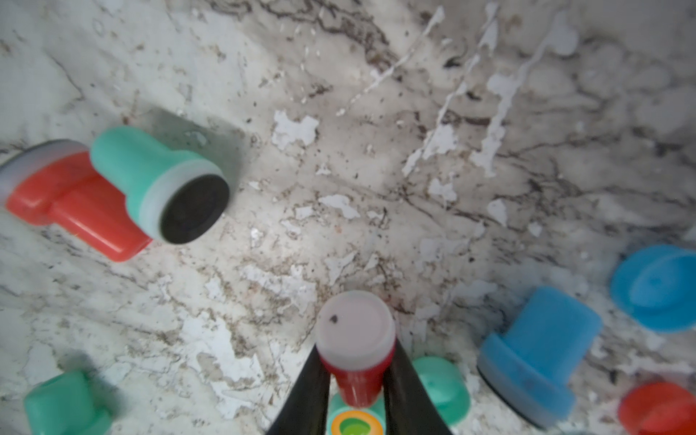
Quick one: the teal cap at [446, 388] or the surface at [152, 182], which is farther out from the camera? the teal cap at [446, 388]
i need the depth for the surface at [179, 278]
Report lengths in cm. 10.0 cm
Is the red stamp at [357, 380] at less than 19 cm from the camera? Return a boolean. true
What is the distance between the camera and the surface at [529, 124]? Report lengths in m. 0.075 m
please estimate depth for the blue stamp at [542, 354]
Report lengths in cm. 7.4 cm
